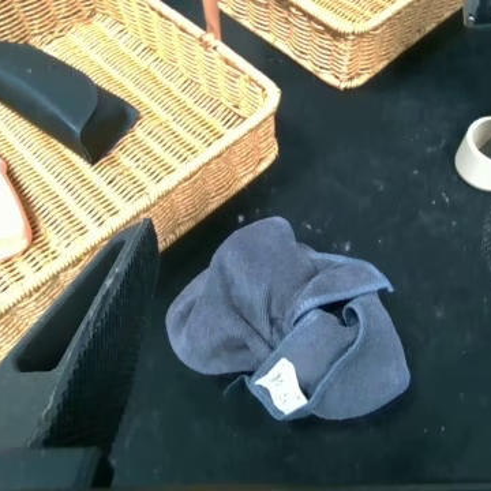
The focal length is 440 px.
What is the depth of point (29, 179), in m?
0.381
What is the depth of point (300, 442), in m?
0.288
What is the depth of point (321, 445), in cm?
28.7
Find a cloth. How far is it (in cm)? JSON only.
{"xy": [287, 321], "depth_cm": 26.7}
